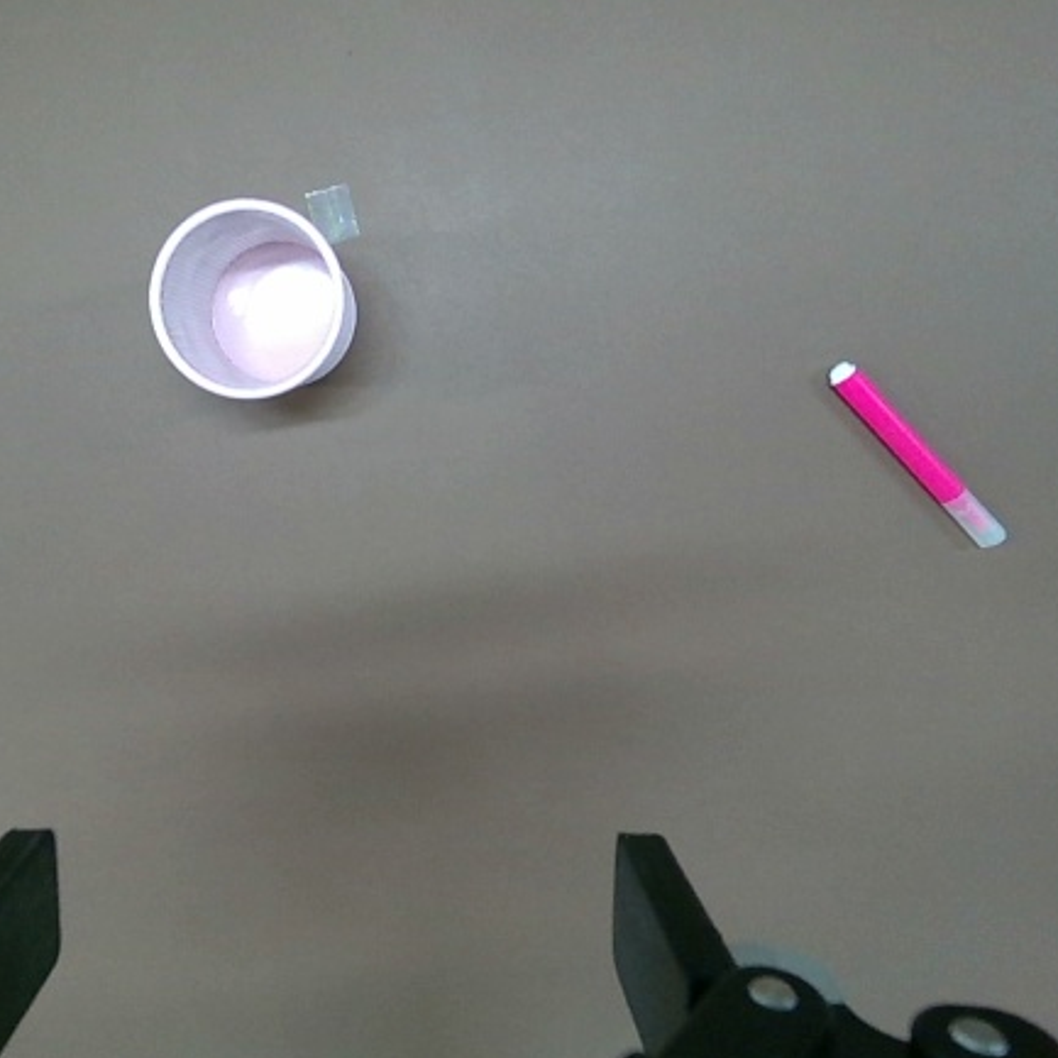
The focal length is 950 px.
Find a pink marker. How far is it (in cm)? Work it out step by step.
Location: (917, 455)
Edges: (835, 366), (997, 546)
Size in pixels = √((997 − 835)² + (546 − 366)²) = 242 px
Physical size ≈ 13.8 cm
Distance = focal length × physical size / size in pixels = 950 × 13.8 / 242 = 54.2 cm
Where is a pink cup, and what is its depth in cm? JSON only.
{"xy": [252, 301], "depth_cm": 52.3}
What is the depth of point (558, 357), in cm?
52.2
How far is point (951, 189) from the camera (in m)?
0.504
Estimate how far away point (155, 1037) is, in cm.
57.8
